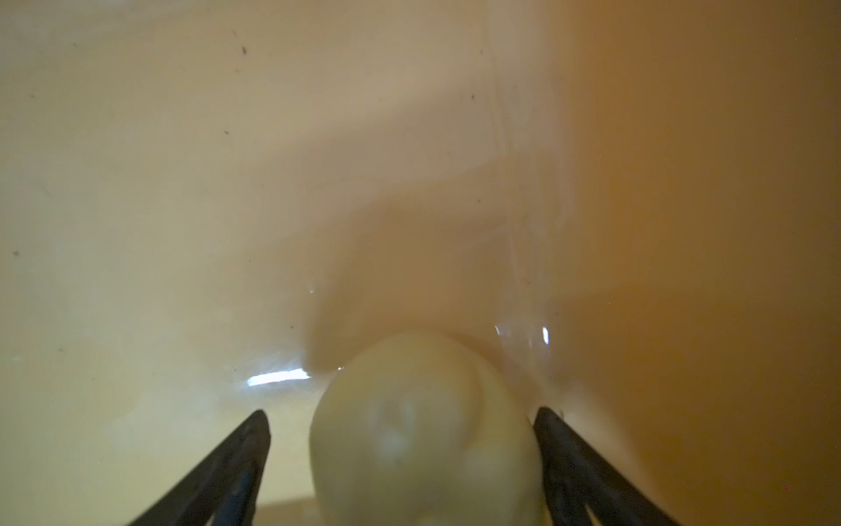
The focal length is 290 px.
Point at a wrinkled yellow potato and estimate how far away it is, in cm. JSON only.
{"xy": [425, 453], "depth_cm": 7.5}
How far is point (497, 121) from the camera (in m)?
0.097
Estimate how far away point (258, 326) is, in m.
0.115
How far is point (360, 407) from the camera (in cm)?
8.2
